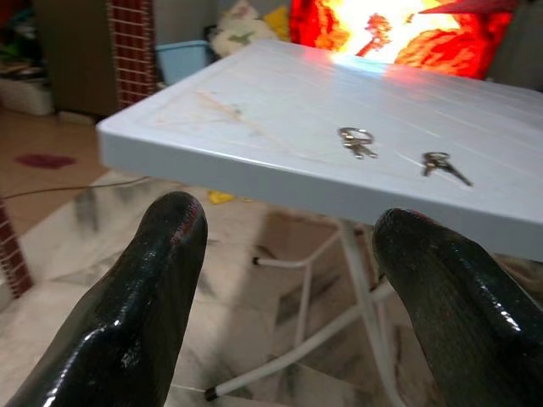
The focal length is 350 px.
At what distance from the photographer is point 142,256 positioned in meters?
0.068

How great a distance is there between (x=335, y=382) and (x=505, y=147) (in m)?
0.697

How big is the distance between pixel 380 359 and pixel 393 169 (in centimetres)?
51.9

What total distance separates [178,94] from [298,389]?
2.467 ft

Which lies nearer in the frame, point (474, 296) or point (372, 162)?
point (474, 296)

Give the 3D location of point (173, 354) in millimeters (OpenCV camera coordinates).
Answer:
(-22, 33, 74)

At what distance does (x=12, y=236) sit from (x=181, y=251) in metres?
1.065

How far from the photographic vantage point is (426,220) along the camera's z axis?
0.089m

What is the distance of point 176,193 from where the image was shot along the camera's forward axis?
98 mm

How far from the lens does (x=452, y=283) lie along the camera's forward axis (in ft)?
0.223

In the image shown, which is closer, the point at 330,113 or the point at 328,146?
the point at 328,146

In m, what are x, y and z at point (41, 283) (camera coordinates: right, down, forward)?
(-0.688, 0.241, 1.013)

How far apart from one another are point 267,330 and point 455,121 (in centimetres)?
72.0

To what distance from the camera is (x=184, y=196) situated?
97 mm

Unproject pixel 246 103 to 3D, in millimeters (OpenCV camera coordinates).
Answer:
(-37, -131, 459)

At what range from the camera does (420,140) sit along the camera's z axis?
429 mm

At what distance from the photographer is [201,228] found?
3.74 inches

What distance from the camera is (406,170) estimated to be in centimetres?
35.0

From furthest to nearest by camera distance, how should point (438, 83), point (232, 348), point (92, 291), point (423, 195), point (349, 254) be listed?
point (232, 348) > point (438, 83) > point (349, 254) > point (423, 195) > point (92, 291)

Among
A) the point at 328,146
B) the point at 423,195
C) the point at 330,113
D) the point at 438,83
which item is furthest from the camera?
the point at 438,83

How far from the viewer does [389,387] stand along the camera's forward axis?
2.437ft

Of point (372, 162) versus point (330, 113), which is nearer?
point (372, 162)

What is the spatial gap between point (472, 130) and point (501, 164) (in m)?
0.121
